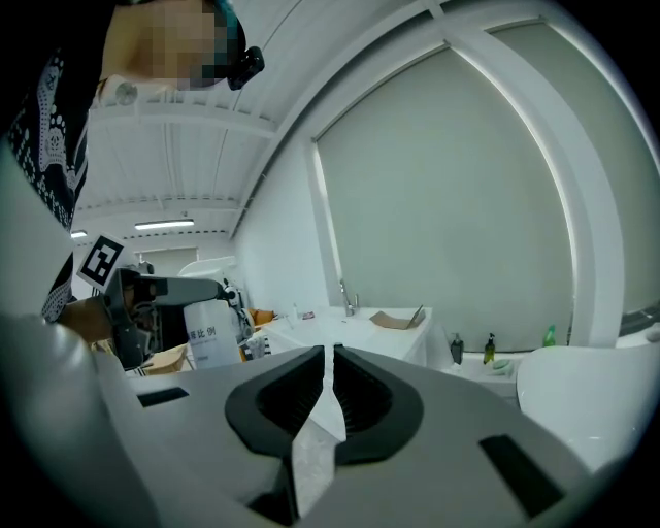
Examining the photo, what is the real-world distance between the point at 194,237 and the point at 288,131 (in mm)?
3761

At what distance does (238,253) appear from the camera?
3.57 m

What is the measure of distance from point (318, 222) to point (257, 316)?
170.8cm

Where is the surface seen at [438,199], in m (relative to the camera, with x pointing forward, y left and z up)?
(0.765, -0.632, 0.380)

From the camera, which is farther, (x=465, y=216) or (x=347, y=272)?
(x=347, y=272)

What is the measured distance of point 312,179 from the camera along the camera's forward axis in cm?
138.6

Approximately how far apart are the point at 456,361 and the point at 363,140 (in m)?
1.71

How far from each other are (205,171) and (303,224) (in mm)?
1936

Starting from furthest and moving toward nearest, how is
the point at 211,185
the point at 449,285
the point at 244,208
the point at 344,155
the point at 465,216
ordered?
the point at 244,208 > the point at 211,185 > the point at 344,155 > the point at 449,285 > the point at 465,216

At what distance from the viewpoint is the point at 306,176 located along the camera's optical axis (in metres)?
1.35

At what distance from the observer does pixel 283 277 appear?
1.82 metres

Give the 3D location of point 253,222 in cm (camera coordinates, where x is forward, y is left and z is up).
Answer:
(256.4, 137.9, 75.4)

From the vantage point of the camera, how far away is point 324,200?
143.0 centimetres

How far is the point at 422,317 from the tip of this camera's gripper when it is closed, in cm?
76.7

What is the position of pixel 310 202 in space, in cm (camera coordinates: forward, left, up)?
(133.2, 17.5, 55.3)

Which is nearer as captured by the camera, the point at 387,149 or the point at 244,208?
the point at 387,149

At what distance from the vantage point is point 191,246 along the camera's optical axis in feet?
10.92

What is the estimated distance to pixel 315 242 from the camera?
4.366ft

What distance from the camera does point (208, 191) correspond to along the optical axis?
2.20m

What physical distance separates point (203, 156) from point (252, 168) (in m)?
0.75

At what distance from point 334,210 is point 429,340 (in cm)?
123.1

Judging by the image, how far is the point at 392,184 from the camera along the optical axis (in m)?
0.97

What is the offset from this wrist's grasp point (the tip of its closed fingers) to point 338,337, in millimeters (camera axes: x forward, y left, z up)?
(714, -53, -356)

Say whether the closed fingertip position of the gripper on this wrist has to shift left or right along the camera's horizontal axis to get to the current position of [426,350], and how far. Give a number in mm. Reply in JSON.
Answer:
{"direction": "right", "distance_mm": 520}

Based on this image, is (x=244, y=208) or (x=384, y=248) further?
(x=244, y=208)

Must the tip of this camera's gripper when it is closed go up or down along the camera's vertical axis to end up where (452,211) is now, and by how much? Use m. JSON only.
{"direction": "up", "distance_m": 0.349}

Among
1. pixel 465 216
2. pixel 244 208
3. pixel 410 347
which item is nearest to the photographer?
pixel 410 347
